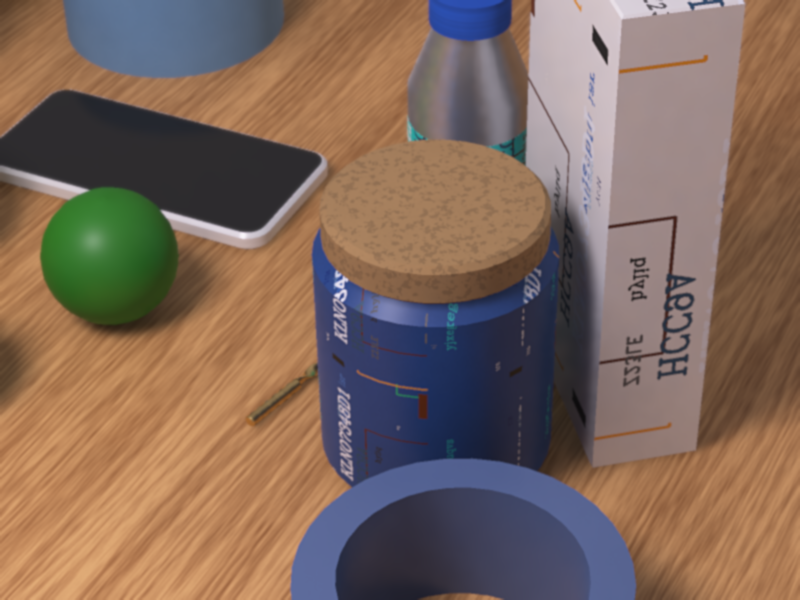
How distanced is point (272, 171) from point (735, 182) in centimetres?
19.8

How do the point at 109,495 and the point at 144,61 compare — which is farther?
the point at 144,61

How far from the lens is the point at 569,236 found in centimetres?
64.8

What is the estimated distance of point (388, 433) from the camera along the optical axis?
622mm

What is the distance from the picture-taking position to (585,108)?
0.605m

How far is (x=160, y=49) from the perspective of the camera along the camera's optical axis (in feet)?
2.847

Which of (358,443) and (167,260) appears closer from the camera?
(358,443)

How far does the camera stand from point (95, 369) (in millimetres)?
711

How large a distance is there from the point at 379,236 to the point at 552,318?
6.9cm

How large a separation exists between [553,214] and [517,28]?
26.4cm

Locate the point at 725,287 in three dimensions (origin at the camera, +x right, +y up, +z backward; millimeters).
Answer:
(129, 5, -745)

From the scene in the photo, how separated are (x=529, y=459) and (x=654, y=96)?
0.142 m

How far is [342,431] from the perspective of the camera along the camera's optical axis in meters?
0.638

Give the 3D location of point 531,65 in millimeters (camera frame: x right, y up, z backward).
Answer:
(46, 83, -664)

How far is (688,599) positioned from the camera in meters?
0.615

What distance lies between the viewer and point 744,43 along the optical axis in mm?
894

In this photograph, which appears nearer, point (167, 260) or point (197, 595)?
point (197, 595)

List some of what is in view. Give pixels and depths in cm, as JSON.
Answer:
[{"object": "box", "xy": [633, 206], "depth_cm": 59.6}, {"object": "phone", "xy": [162, 165], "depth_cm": 80.5}]
